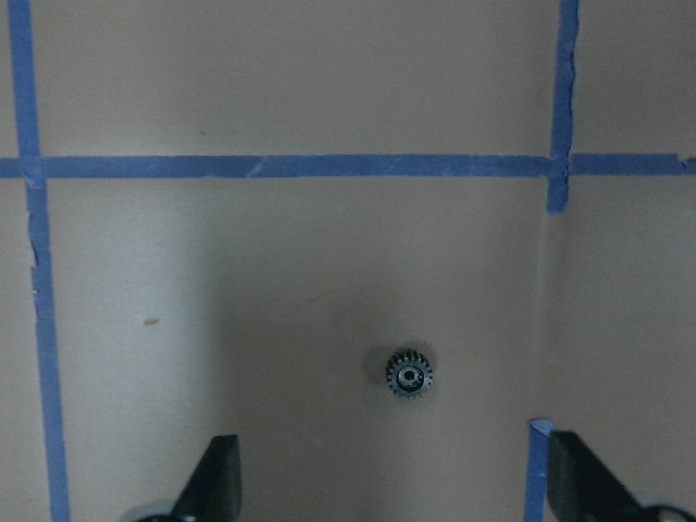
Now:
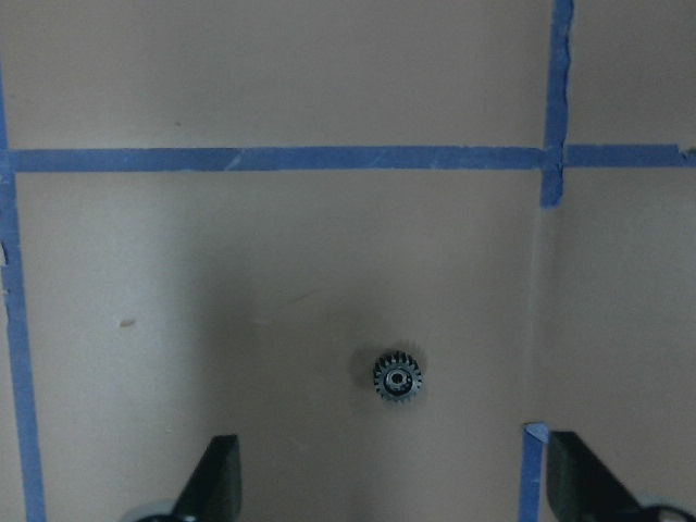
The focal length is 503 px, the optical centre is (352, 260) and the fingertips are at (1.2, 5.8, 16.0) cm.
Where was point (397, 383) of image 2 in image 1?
[409, 379]
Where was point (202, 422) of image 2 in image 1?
[220, 417]
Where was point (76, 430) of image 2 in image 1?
[100, 424]
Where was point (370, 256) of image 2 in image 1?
[384, 258]
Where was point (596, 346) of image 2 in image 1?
[599, 345]
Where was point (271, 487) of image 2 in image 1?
[286, 481]
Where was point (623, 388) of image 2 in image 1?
[625, 386]
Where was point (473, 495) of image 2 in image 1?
[482, 489]
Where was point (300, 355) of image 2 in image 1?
[316, 352]
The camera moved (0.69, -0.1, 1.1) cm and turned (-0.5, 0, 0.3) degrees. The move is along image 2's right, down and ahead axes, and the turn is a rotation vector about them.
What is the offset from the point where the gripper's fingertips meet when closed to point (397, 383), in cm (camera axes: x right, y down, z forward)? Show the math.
Match in image 1: (409, 379)
Lens distortion: small
Without the rotation = (409, 379) rotated by (0.5, 0, -0.3) degrees = (409, 374)
Shift in x = 409 − 397 = 12 px
Pixels from centre = 409 − 352 = 57 px
Depth = (focal length × move right − pixels from centre × move ahead) / shift = (503 × 0.69 − 57 × 1.1) / 12 = (347.07 − 62.7) / 12 = 284.37 / 12 = 23.7 cm
Right of the camera = (x − centre x) × depth / focal length = (397 − 352) × 23.7 / 503 = 2.1 cm
Down from the camera = (y − centre y) × depth / focal length = (383 − 260) × 23.7 / 503 = 5.8 cm
From the fingertips = (right, down, depth) − fingertips = (2.1, 5.8, 23.7) − (1.2, 5.8, 16.0) = (0.9, 0.0, 7.7) cm
Between the fingers? no
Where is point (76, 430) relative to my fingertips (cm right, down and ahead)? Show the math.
Match in image 1: (100, 424)
Lens distortion: small
Without the rotation = (100, 424) rotated by (0.5, 0, -0.3) degrees = (102, 420)
Shift in x = 102 − 76 = 26 px
Pixels from centre = 102 − 352 = -250 px
Depth = (focal length × move right − pixels from centre × move ahead) / shift = (503 × 0.69 − (-250) × 1.1) / 26 = (347.07 − (-275)) / 26 = 622.07 / 26 = 23.9 cm
Right of the camera = (x − centre x) × depth / focal length = (76 − 352) × 23.9 / 503 = -13.1 cm
Down from the camera = (y − centre y) × depth / focal length = (430 − 260) × 23.9 / 503 = 8.1 cm
From the fingertips = (right, down, depth) − fingertips = (-13.1, 8.1, 23.9) − (1.2, 5.8, 16.0) = (-14.3, 2.3, 7.9) cm
Between the fingers? no
